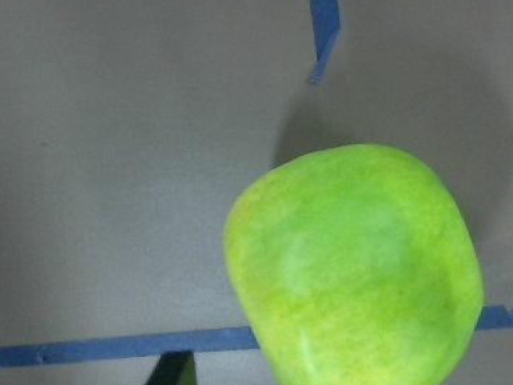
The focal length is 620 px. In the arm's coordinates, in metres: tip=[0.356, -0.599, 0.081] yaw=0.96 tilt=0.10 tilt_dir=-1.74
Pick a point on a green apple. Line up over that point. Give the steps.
Green apple: at (352, 261)
Spot straight below the gripper: (381, 353)
Offset right in the picture ≈ -0.007 m
Offset up in the picture ≈ 0.023 m
Picture right, in the arm's axes = (cos(yaw), sin(yaw)) = (cos(0.96), sin(0.96)) = (0.574, 0.819)
Picture up, in the arm's axes = (-sin(yaw), cos(yaw)) = (-0.819, 0.574)
Move = offset right × picture right + offset up × picture up = -0.007 × (0.574, 0.819) + 0.023 × (-0.819, 0.574) = (-0.023, 0.007) m
Target = tip + move = (0.356, -0.599) + (-0.023, 0.007) = (0.333, -0.592) m
Length of the move = √((-0.023)² + 0.007²) = 0.024 m
Lined up before moving (within 0.02 m)? 0.024 ≥ 0.02, so no
